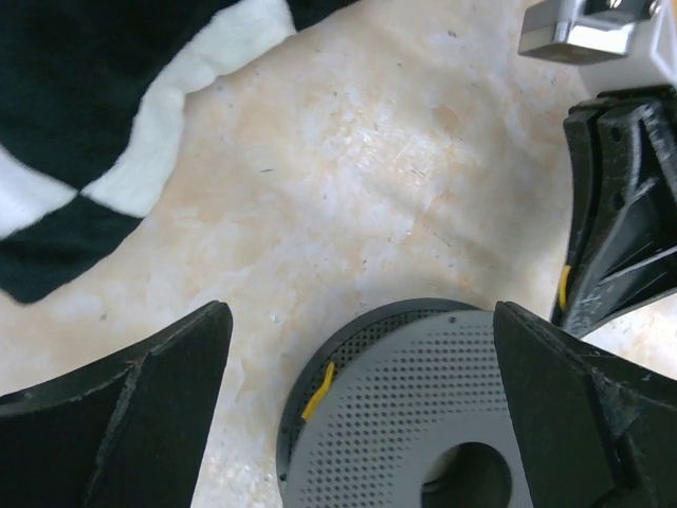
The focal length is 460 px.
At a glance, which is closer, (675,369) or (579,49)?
(579,49)

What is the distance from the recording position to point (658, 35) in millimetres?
196

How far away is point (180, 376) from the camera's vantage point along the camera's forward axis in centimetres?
11.1

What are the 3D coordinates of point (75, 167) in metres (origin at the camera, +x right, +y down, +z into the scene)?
(-0.118, -0.039, 0.210)

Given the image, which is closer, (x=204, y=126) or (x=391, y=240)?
(x=204, y=126)

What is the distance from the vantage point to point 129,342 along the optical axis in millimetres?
277

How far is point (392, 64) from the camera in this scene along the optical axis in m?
0.300

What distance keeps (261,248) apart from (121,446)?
8.17 inches

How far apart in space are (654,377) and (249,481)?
0.265 meters

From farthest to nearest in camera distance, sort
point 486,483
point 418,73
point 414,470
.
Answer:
point 418,73 > point 486,483 > point 414,470

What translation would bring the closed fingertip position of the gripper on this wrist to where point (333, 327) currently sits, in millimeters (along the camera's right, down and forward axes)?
(-10, 28, 149)

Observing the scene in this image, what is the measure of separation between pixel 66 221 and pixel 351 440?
180 mm

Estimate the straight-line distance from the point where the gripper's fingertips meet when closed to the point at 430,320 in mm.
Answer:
105

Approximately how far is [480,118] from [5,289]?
305mm

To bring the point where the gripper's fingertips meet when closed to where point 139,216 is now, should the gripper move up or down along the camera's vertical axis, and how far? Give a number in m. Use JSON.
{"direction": "up", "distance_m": 0.040}

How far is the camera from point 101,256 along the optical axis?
260 mm

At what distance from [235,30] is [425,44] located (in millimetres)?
137

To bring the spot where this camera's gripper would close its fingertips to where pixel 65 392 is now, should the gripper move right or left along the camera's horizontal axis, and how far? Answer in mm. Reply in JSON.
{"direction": "left", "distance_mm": 55}

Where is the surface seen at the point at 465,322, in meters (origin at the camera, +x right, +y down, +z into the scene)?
(0.069, 0.037, 0.245)

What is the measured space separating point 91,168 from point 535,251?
0.916 ft

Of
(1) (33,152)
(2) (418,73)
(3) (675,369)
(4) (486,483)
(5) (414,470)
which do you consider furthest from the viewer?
(3) (675,369)

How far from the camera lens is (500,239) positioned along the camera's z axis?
317 millimetres

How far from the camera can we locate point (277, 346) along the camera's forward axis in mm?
292

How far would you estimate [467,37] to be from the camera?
30.8 cm

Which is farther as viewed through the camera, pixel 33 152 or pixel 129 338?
pixel 129 338

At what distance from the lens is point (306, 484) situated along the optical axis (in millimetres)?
230

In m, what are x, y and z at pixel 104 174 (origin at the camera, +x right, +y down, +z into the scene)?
(-0.110, -0.038, 0.220)
